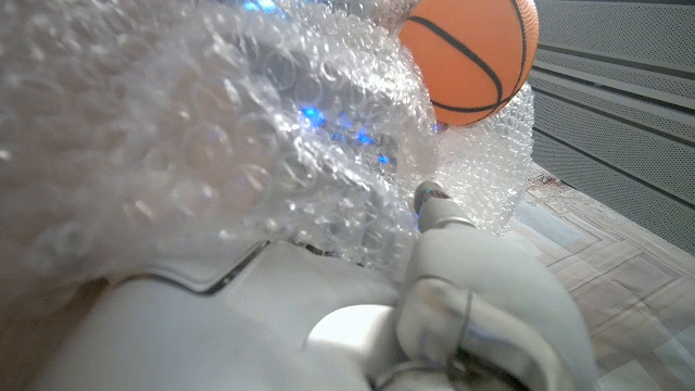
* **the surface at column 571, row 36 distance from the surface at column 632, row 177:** 26 inches
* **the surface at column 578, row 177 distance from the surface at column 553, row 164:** 5 inches
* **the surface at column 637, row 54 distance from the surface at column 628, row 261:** 39 inches
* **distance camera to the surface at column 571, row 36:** 45 inches
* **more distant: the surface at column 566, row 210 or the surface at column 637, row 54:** the surface at column 637, row 54
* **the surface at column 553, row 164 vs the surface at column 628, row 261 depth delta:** 33 inches
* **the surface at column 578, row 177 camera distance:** 48 inches
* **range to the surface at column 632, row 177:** 43 inches
